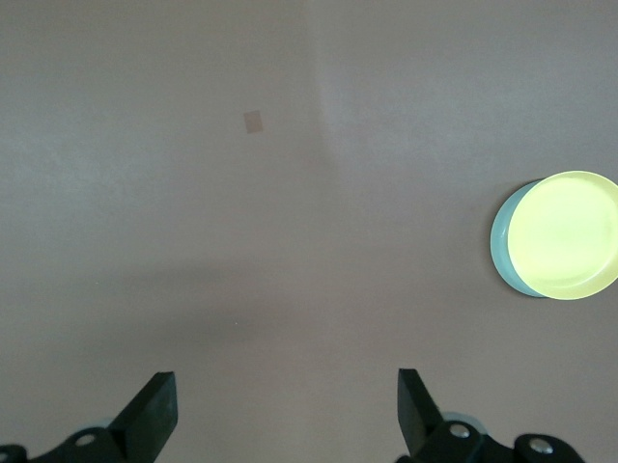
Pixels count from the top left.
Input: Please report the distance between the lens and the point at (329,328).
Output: 57.7 centimetres
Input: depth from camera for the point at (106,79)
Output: 53.5 centimetres
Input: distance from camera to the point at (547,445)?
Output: 9.3 centimetres
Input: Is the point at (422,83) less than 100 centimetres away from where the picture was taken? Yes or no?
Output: yes
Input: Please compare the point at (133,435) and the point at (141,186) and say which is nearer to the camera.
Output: the point at (133,435)
